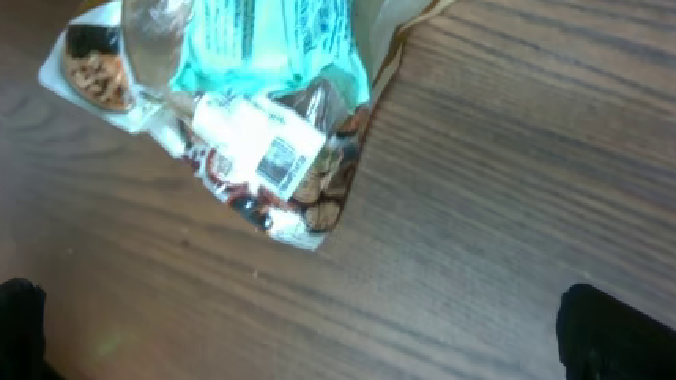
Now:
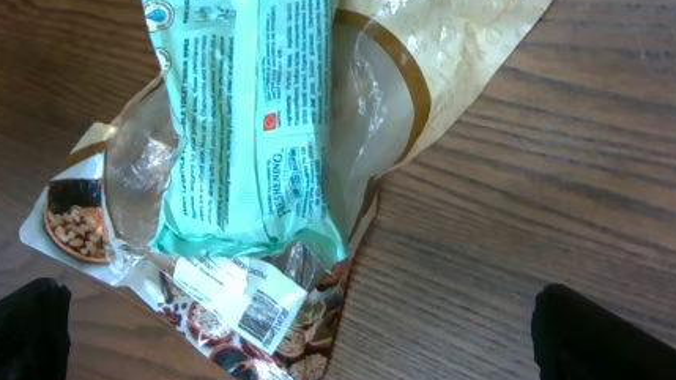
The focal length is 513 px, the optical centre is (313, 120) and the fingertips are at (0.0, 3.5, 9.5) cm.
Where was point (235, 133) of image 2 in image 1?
out of view
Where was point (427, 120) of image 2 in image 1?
out of view
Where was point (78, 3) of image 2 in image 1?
out of view
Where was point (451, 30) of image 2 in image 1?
out of view
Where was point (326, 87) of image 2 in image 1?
out of view
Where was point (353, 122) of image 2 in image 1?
out of view
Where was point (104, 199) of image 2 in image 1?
[123, 44]
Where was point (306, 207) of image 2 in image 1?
[333, 42]
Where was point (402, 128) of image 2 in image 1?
out of view
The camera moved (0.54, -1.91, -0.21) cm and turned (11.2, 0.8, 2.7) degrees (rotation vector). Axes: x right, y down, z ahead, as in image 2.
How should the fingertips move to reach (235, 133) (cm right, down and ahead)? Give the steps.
Same point in image 1: out of view, so can't triangulate
Depth by eye ~ 16.2 cm
Right of the camera = (x - centre x) * depth / focal length = (235 - 313) * 16.2 / 513 = -2.5 cm
Down from the camera = (y - centre y) * depth / focal length = (133 - 120) * 16.2 / 513 = 0.4 cm
Offset = (right, down, depth) - fingertips = (-2.5, 0.4, 16.2) - (0.0, 3.5, 9.5) = (-2.5, -3.1, 6.7) cm
Would closing now pinch that exact spot? no
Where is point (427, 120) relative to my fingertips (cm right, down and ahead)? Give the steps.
Same point in image 1: out of view, so can't triangulate
Depth by eye ~ 17.5 cm
Right of the camera = (x - centre x) * depth / focal length = (427 - 313) * 17.5 / 513 = 3.9 cm
Down from the camera = (y - centre y) * depth / focal length = (120 - 120) * 17.5 / 513 = 0.0 cm
Offset = (right, down, depth) - fingertips = (3.9, 0.0, 17.5) - (0.0, 3.5, 9.5) = (3.9, -3.5, 8.0) cm
Would closing now pinch that exact spot? no
